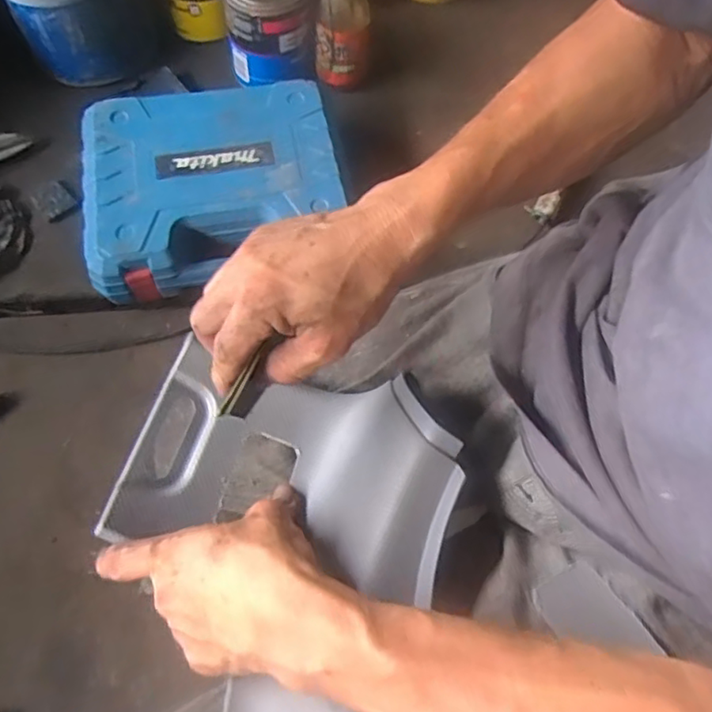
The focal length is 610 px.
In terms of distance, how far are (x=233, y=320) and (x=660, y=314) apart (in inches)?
8.47

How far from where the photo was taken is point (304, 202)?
2.106 feet

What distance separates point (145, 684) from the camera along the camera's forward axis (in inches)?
20.69

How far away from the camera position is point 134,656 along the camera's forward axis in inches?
21.00

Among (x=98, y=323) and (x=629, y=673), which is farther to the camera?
(x=98, y=323)

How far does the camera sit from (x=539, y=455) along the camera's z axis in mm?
349

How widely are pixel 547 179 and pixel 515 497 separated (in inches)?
7.36

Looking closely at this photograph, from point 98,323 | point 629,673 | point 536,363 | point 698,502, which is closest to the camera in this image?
point 629,673

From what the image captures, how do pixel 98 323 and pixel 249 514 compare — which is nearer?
pixel 249 514

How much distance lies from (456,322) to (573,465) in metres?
0.13

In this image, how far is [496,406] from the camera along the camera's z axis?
0.41 metres

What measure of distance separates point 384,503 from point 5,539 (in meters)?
0.41

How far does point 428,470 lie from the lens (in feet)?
1.19

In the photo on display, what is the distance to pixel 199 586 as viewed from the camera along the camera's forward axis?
12.19 inches

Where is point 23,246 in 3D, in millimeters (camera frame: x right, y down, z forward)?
(-373, -123, 673)

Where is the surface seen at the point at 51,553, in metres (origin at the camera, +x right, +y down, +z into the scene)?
(-0.282, 0.182, 0.560)

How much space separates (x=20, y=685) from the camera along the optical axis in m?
0.51

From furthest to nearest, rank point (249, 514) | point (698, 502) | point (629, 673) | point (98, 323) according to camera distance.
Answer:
point (98, 323), point (249, 514), point (698, 502), point (629, 673)

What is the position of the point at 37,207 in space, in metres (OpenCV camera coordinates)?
(-0.367, -0.171, 0.691)

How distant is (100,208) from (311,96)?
267 millimetres

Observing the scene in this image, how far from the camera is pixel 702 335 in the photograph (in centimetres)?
29.5

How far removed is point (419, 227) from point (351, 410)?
15.5cm

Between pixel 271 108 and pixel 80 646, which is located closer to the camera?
pixel 80 646
